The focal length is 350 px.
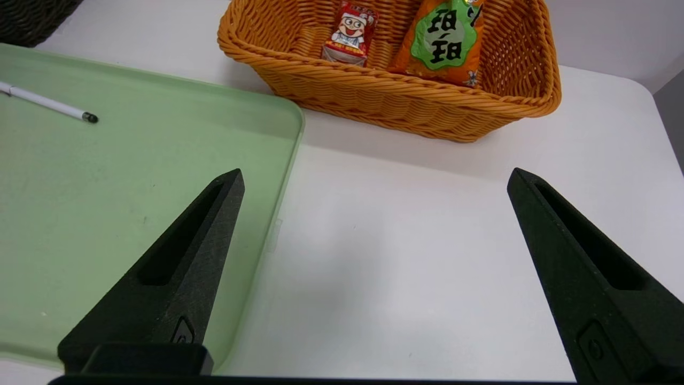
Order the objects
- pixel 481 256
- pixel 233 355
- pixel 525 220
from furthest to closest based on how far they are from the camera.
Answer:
pixel 481 256 → pixel 233 355 → pixel 525 220

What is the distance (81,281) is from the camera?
0.858 ft

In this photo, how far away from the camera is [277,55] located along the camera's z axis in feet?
0.918

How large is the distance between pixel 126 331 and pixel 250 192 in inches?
10.05

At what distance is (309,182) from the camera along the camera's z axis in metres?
0.325

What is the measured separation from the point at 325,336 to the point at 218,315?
81 millimetres

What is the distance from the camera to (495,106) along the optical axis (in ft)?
0.900

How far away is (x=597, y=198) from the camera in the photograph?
0.344 m

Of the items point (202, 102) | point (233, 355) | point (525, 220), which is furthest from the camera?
point (202, 102)

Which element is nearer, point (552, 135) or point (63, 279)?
point (63, 279)

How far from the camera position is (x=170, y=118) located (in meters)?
0.345

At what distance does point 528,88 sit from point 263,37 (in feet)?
0.854

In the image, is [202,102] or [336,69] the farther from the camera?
[202,102]

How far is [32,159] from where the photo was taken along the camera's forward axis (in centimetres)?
31.0

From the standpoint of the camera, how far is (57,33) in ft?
1.304

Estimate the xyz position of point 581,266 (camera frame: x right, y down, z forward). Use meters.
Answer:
(0.054, 0.016, 0.078)

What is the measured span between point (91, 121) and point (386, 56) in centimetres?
31.6

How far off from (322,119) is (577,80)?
0.332m

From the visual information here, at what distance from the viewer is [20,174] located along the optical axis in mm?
301

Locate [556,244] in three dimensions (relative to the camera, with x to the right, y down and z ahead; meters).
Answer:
(0.055, 0.013, 0.089)

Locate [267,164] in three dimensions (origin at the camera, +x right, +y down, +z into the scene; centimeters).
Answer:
(-7.3, -2.9, 32.8)

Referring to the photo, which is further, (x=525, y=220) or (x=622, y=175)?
(x=622, y=175)

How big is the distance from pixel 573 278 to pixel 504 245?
0.804 feet
